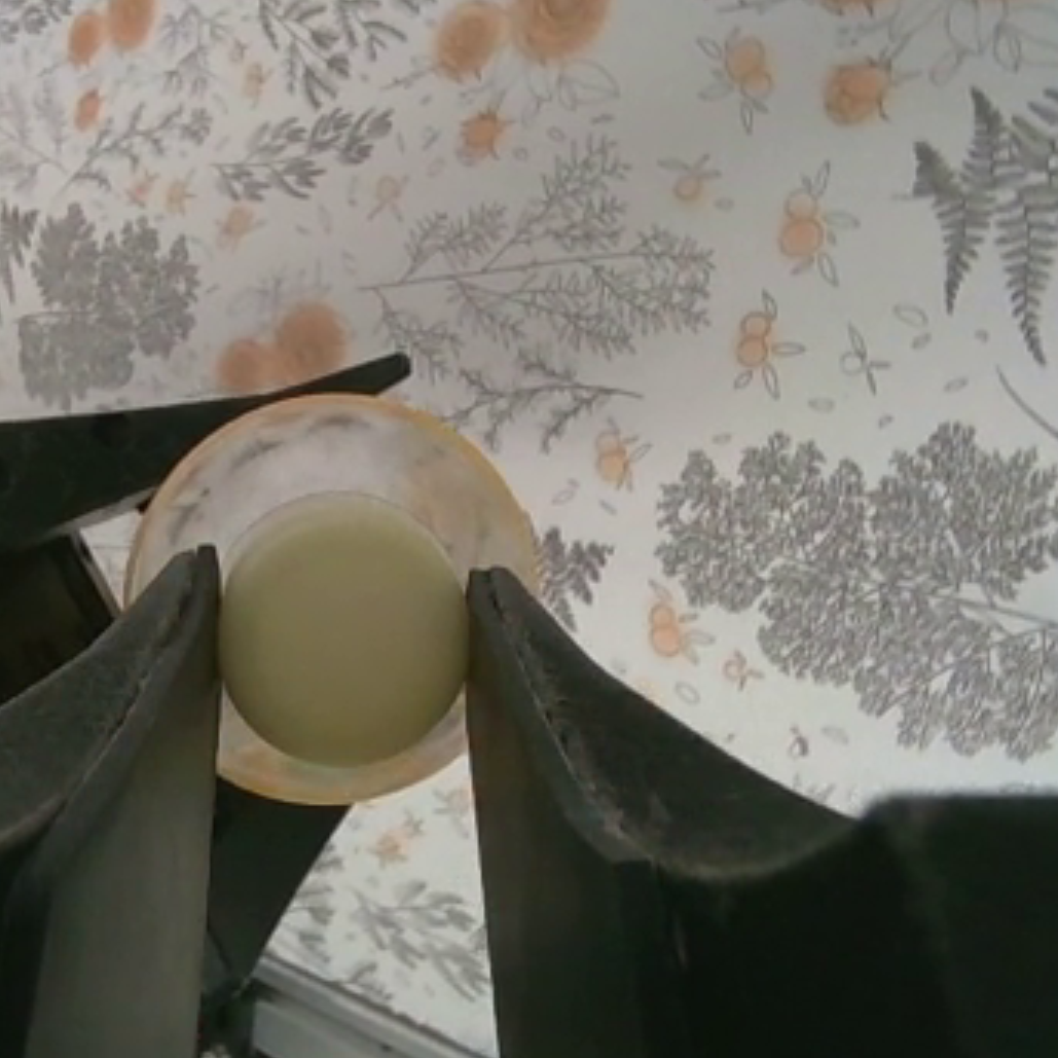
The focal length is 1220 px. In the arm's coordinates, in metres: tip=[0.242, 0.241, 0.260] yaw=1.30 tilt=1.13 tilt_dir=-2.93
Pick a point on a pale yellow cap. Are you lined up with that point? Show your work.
Pale yellow cap: pixel (343, 630)
Going straight down, the gripper lands at: (1002, 542)
Error right in the image ≈ 0.010 m, after correcting for the viewing angle (in raw pixels, the point is left of the landing spot)
Error up in the image ≈ -0.003 m
Image right, in the arm's axes = (cos(yaw), sin(yaw)) = (cos(1.30), sin(1.30)) = (0.267, 0.964)
Image up, in the arm's axes = (-sin(yaw), cos(yaw)) = (-0.964, 0.267)
Move = error right · image right + error up · image up = 0.010 · (0.267, 0.964) + (-0.003) · (-0.964, 0.267) = (0.006, 0.009) m
New position = tip + move = (0.242, 0.241) + (0.006, 0.009) = (0.248, 0.250) m
Length of the move = √(0.006² + 0.009²) = 0.011 m
Lined up (within 0.02 m)? 0.011 < 0.02, so yes
